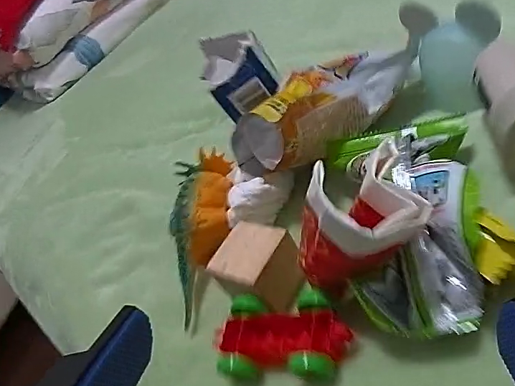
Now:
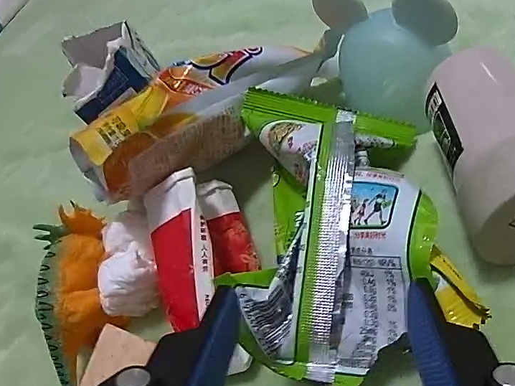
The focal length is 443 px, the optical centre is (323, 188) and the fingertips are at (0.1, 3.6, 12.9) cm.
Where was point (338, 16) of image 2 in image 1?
[418, 24]
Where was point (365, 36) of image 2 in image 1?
[437, 39]
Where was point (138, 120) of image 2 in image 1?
[294, 96]
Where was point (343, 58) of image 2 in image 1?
[423, 60]
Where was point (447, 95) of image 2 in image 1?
[483, 68]
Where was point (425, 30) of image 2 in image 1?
[479, 33]
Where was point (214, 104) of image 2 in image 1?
[345, 89]
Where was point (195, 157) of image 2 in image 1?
[336, 129]
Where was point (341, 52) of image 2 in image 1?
[421, 54]
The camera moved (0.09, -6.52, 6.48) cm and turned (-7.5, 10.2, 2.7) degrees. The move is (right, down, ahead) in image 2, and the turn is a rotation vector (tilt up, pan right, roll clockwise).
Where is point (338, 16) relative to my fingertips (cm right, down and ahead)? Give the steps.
Match in image 1: (418, 24)
Lens distortion: too large to triangulate
Estimated depth ≈ 20.7 cm
Right of the camera ≈ 0.7 cm
Down from the camera ≈ -8.5 cm
From the fingertips = (right, down, depth) - fingertips = (0.7, -8.5, 20.7) - (0.1, 3.6, 12.9) = (0.6, -12.1, 7.8) cm
If I closed now, would that point be between the fingertips? no
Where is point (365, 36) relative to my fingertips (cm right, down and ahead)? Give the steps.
Match in image 1: (437, 39)
Lens distortion: too large to triangulate
Estimated depth ≈ 20.0 cm
Right of the camera ≈ 2.0 cm
Down from the camera ≈ -7.2 cm
From the fingertips = (right, down, depth) - fingertips = (2.0, -7.2, 20.0) - (0.1, 3.6, 12.9) = (1.9, -10.8, 7.1) cm
If I closed now, would that point be between the fingertips? no
